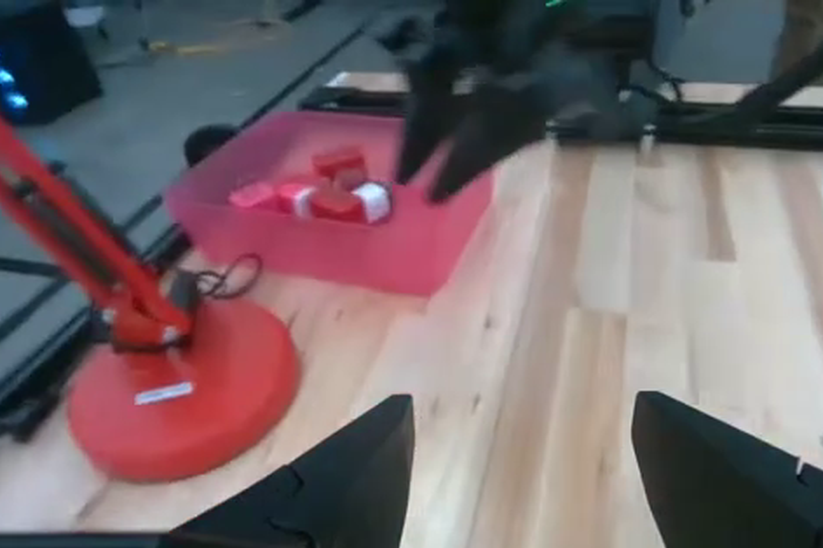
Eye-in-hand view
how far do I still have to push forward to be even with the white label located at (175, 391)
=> 0.233 m
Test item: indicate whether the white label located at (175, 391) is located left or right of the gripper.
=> left
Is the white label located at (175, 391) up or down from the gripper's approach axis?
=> down
